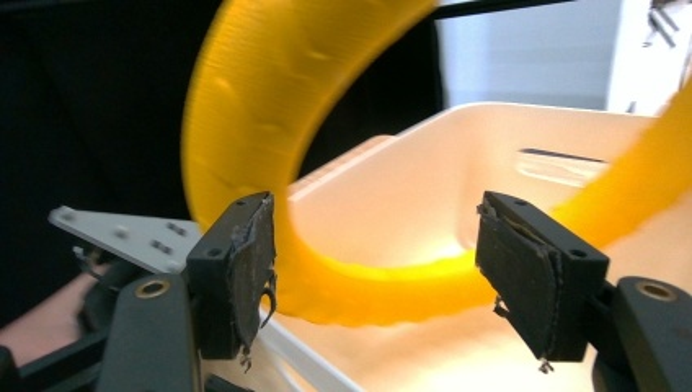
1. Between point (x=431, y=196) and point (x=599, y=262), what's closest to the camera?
Point (x=599, y=262).
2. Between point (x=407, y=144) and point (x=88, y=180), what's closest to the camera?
Point (x=407, y=144).
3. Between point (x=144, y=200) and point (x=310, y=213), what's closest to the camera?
Point (x=310, y=213).
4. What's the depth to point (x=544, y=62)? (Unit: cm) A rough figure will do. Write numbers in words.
One hundred fifty-one centimetres.
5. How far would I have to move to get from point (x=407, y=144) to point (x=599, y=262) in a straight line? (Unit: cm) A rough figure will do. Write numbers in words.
Twenty-three centimetres.
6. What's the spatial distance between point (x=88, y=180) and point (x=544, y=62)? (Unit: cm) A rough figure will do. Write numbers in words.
One hundred seventy-five centimetres.
